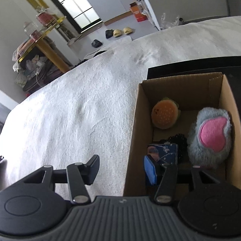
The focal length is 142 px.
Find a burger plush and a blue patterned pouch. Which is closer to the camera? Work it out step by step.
Burger plush: at (165, 115), depth ≈ 23.9 cm
Blue patterned pouch: at (164, 151), depth ≈ 20.7 cm
Compare the depths: 20.7 < 23.9
Closer: blue patterned pouch
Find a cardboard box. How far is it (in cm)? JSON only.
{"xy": [236, 119], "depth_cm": 13.6}
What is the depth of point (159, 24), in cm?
113.9
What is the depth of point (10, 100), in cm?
113.0
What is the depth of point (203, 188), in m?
0.06
